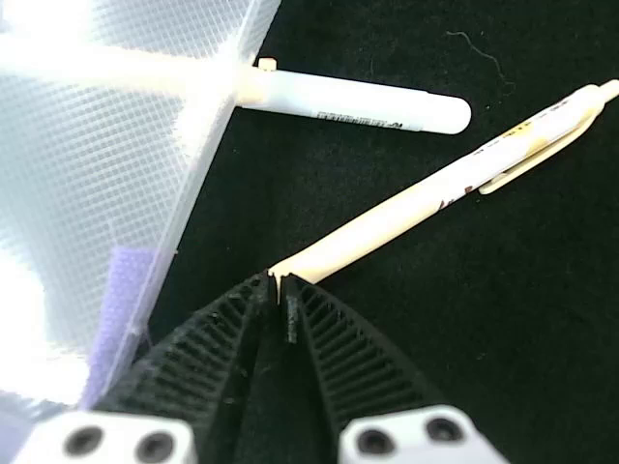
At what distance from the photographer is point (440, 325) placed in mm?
155

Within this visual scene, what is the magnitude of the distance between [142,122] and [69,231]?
0.137ft

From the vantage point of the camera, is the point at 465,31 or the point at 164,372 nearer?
the point at 164,372

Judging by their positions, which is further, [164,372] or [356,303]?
[356,303]

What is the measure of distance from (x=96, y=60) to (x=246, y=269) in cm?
8.5

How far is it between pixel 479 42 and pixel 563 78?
0.034m

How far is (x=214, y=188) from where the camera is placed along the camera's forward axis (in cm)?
15.2

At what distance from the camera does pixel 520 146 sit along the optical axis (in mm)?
149

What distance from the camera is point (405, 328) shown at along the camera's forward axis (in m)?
0.154

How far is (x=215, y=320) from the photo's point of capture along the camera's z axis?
0.111 metres

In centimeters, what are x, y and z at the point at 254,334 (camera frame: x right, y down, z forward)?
(-1.3, 2.8, 11.6)

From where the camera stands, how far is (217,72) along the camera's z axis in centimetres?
14.9

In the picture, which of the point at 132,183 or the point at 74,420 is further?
the point at 132,183

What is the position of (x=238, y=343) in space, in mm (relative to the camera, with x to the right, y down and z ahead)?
(-15, 27, 103)

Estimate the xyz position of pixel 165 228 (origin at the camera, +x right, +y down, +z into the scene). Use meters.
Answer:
(-0.044, 0.000, 0.141)

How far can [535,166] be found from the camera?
0.523ft

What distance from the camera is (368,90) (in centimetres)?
14.9

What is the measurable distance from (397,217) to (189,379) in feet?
0.274

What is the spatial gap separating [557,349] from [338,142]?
108 mm

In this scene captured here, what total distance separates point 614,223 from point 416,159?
0.254ft

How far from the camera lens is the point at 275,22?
0.155 meters
